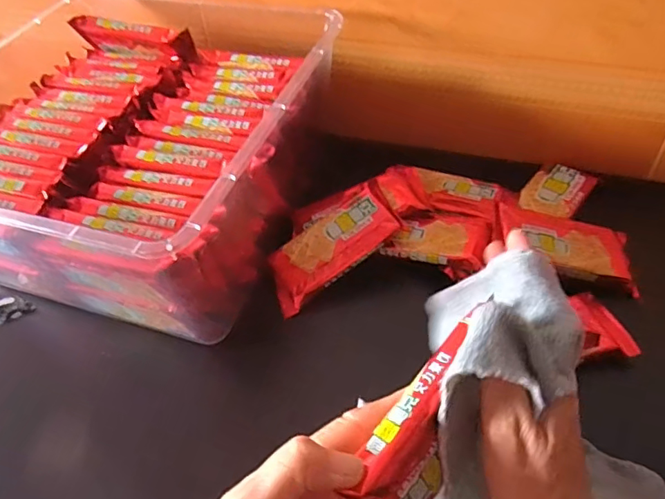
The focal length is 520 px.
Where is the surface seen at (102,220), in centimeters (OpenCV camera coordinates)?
(-15.7, -2.0, 35.6)

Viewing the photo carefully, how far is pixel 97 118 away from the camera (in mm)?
434

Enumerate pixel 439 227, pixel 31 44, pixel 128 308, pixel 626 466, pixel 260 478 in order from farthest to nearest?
pixel 31 44, pixel 439 227, pixel 128 308, pixel 626 466, pixel 260 478

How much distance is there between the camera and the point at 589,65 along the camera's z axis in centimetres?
43.7

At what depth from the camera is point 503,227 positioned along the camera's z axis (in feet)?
1.313

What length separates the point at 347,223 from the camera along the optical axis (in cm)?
42.8

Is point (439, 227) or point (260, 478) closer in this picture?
point (260, 478)

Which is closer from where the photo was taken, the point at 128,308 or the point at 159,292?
the point at 159,292

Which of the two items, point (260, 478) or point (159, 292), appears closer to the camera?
point (260, 478)

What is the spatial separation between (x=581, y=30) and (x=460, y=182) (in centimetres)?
15.4

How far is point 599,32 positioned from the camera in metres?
0.416

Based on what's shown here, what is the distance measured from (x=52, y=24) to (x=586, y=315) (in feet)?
1.773

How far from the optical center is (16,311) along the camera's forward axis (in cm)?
44.6

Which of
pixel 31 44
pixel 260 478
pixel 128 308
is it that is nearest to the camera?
pixel 260 478

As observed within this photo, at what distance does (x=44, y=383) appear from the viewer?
411 millimetres

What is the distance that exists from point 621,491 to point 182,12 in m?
0.539

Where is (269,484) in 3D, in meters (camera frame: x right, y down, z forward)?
(-0.026, 0.096, 0.212)

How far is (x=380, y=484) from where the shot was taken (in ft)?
0.737

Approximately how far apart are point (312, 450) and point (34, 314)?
1.119ft

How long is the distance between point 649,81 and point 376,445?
1.261ft

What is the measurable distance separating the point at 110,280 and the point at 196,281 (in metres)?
0.067

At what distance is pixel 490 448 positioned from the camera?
0.238 m

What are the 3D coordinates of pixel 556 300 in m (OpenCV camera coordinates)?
(0.110, 0.025, 0.256)
